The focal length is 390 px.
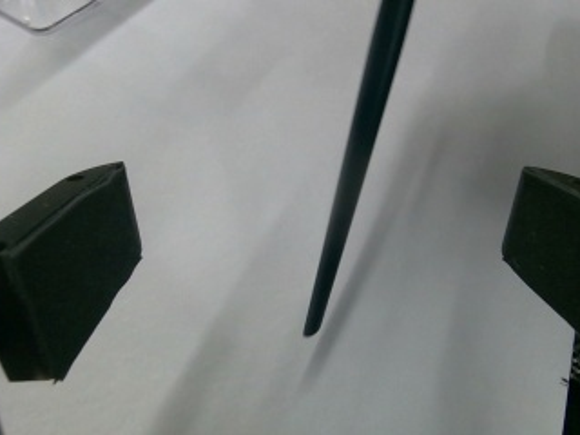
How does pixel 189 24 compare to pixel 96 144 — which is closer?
pixel 96 144

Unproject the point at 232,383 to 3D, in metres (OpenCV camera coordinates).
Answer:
(-0.021, 0.062, 0.146)

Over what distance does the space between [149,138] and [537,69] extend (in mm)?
262

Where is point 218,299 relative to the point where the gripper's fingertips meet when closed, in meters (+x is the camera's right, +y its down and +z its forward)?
(-0.036, 0.038, 0.053)

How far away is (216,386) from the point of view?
145 mm

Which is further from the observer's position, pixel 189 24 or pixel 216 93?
pixel 189 24

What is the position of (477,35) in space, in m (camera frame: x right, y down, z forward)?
(0.136, -0.132, 0.279)

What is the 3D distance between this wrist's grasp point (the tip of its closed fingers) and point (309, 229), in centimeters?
7.5

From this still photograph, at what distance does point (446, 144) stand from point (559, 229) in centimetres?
15.4

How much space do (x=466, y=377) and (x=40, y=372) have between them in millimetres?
153

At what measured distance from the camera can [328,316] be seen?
16.3cm

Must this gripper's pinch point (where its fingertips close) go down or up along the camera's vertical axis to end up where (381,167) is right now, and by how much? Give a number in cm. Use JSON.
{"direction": "up", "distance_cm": 2.2}

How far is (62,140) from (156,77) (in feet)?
0.199

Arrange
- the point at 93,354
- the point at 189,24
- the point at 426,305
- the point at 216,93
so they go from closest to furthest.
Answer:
the point at 93,354 < the point at 426,305 < the point at 216,93 < the point at 189,24

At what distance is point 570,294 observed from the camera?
0.257 ft

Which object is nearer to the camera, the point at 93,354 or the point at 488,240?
the point at 93,354

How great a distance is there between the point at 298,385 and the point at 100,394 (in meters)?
0.070

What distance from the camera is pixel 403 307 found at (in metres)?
0.170

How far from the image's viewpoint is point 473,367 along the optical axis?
161mm

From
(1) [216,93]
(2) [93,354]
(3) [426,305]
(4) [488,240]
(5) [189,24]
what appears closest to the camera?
(2) [93,354]

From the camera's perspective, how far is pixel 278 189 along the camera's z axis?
19.1cm

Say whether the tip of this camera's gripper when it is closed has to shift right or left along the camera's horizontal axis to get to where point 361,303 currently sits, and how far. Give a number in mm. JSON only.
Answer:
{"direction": "right", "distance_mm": 23}

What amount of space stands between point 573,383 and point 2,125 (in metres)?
0.285

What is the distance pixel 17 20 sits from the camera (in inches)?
8.76

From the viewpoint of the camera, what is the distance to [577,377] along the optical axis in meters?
0.167

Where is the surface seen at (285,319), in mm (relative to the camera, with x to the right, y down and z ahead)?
(-2, 42, 160)

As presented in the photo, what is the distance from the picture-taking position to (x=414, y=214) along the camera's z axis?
0.194 meters
